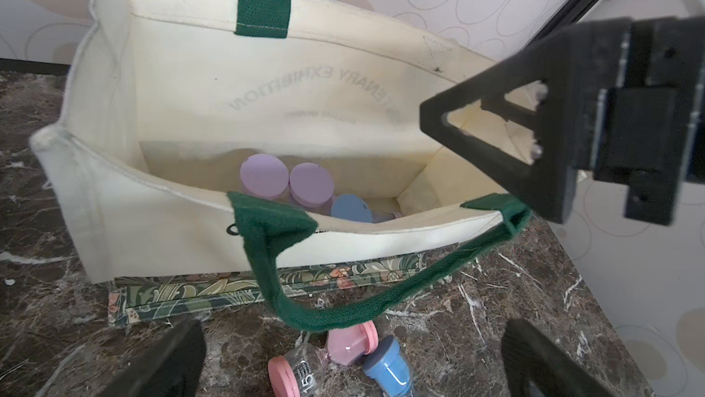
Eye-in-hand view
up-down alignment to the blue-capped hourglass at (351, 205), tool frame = down 3.4 in
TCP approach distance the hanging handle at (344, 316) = 4.3 in
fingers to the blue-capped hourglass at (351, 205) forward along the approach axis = 7.4 in
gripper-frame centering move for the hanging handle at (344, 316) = left 0.3 in; down 5.2 in
